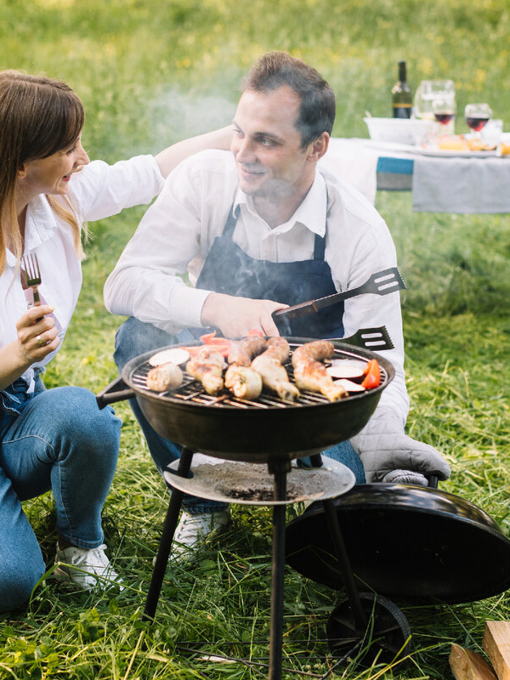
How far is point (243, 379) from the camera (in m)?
2.02
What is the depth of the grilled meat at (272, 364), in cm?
211.3
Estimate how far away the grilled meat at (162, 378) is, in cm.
208.4
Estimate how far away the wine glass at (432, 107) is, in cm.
520.7
